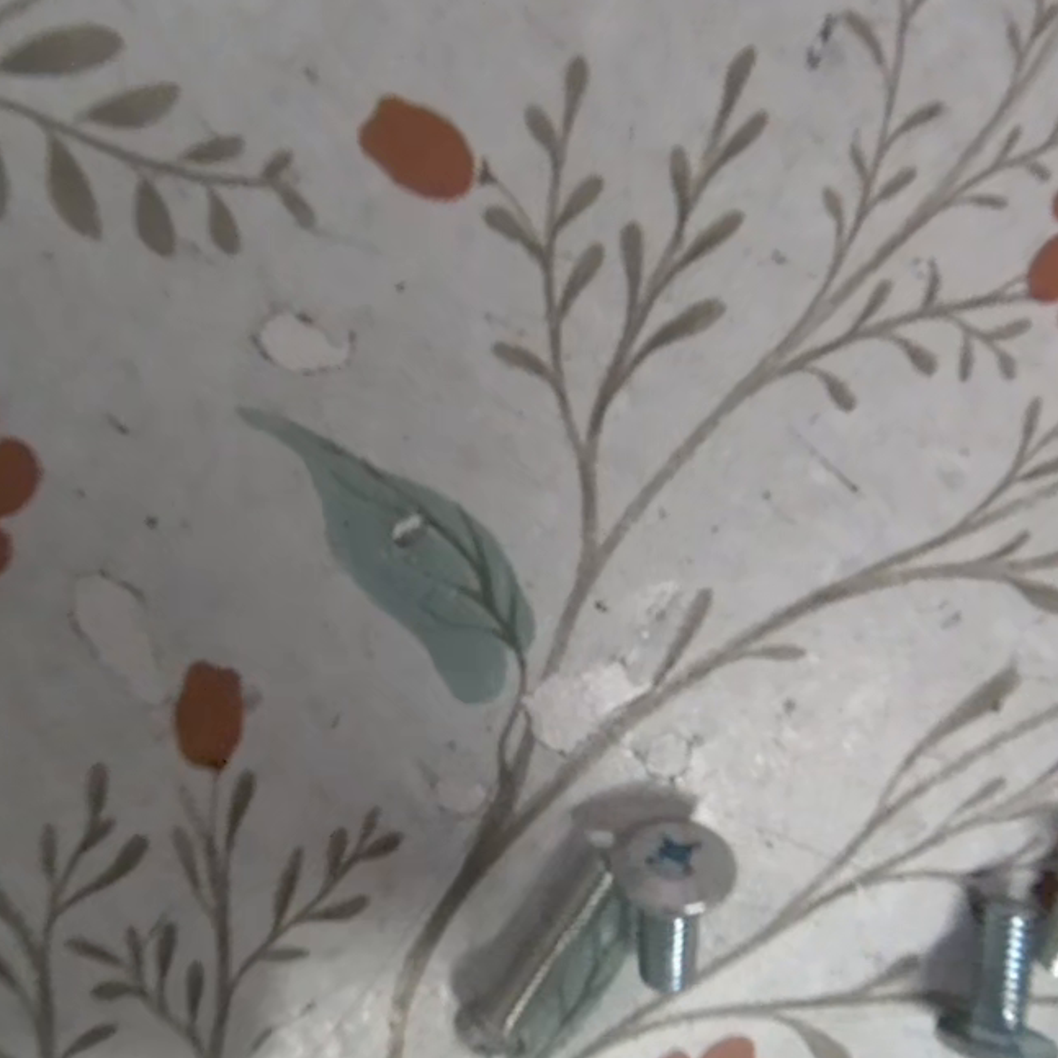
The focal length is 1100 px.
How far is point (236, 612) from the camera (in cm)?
9.9
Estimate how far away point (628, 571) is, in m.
0.104
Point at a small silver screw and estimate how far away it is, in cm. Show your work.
Pixel: (676, 865)
Edges: (662, 822), (698, 959)
Apparent span = √((698 − 662)² + (959 − 822)²) = 142 px
Physical span ≈ 1.5 cm
Distance from the camera = focal length × physical span / apparent span = 1100 × 1.5 / 142 = 11.6 cm
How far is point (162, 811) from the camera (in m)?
0.104
